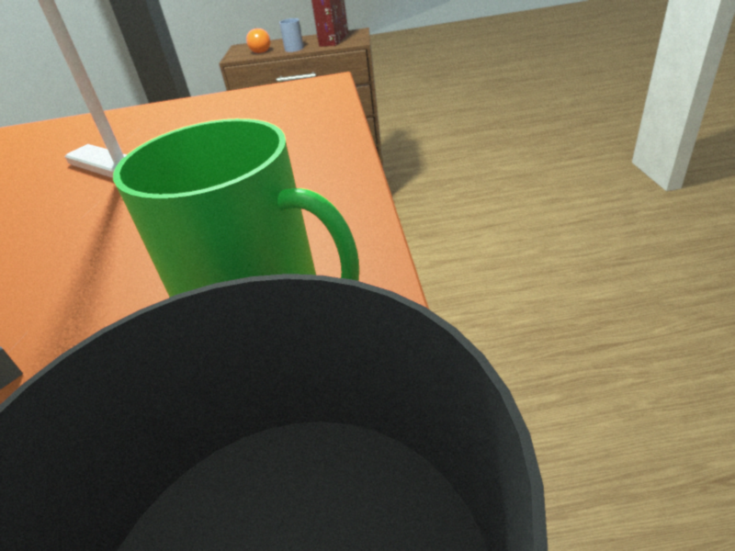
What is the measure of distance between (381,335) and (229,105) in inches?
20.94

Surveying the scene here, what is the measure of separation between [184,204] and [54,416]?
0.322 ft

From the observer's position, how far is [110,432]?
0.205 m

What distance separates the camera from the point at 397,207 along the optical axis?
211.5 cm

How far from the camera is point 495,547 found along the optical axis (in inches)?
7.37

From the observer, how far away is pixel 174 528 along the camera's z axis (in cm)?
22.3

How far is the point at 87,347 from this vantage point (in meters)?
0.187

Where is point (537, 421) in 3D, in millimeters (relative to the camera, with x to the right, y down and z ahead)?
(419, 360, 1271)

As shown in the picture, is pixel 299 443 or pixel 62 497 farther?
pixel 299 443

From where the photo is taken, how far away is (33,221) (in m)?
0.464

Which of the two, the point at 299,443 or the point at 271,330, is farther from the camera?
the point at 299,443

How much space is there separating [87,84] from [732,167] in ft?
7.713

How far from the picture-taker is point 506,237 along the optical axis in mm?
1869

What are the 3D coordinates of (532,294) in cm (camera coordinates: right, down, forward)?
(52.0, 5.9, 162.2)

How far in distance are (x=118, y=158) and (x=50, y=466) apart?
0.397m

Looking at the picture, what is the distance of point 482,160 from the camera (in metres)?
2.341

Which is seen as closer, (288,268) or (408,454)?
(408,454)
